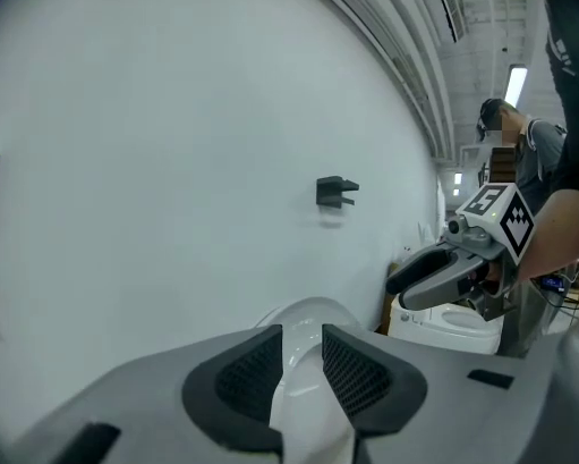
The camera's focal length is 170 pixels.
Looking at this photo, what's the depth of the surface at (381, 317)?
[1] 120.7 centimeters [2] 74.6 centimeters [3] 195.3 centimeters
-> [1]
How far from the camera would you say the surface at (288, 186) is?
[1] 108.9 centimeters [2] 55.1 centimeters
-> [2]
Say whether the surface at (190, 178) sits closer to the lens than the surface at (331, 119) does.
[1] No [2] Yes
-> [2]
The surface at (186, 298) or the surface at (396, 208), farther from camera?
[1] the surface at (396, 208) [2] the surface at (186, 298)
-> [1]
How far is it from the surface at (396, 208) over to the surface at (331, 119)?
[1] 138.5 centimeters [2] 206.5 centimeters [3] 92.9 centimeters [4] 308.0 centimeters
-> [3]
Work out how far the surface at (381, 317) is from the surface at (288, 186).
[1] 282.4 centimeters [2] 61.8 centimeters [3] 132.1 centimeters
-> [3]
